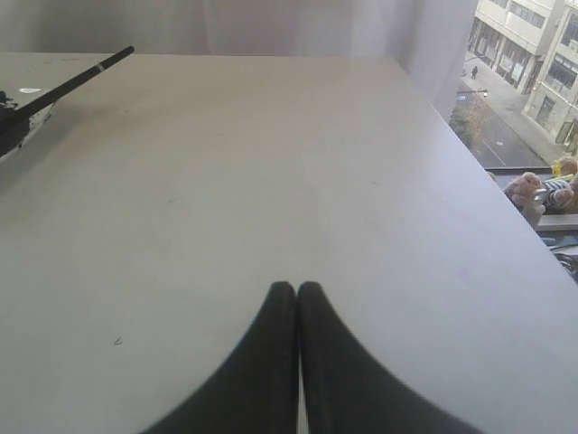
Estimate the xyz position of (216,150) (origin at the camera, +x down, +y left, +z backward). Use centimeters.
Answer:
(-4.9, 7.4, -46.5)

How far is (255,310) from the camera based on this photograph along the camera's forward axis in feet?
0.99

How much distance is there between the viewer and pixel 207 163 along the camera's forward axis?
444 mm

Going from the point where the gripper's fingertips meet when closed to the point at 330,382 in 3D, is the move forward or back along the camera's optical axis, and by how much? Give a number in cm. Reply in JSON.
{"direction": "back", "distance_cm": 4.8}

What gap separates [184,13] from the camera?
0.73 meters

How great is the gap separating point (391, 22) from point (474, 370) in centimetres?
63.0

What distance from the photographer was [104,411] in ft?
0.80

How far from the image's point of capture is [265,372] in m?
0.08

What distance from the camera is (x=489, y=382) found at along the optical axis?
10.57 inches

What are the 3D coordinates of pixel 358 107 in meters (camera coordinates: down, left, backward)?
(-0.115, -0.091, -0.565)

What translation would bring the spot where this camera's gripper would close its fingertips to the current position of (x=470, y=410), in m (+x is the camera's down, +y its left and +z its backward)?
(0.087, -0.102, -0.134)

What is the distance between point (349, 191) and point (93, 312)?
23.6 centimetres

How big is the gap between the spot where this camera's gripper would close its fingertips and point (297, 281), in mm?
206

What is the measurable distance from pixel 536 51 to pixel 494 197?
256.7 centimetres

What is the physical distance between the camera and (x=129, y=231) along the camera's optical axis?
358mm

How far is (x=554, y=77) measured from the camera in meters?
2.45

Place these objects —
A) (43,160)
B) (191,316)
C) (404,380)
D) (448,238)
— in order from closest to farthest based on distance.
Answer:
(404,380) → (191,316) → (448,238) → (43,160)

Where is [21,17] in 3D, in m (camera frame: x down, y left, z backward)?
(-0.287, 0.424, -0.714)

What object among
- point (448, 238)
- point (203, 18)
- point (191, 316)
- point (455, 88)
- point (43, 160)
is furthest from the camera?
point (455, 88)

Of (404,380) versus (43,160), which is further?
(43,160)

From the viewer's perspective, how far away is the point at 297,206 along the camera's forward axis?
395 millimetres

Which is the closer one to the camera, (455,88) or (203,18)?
(203,18)

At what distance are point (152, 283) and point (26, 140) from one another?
231mm

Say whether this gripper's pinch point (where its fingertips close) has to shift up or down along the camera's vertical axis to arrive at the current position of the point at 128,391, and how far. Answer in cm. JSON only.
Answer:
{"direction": "down", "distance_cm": 7.5}

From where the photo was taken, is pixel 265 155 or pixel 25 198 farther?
pixel 265 155

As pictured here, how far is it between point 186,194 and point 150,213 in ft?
0.12

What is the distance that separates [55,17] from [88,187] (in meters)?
0.46
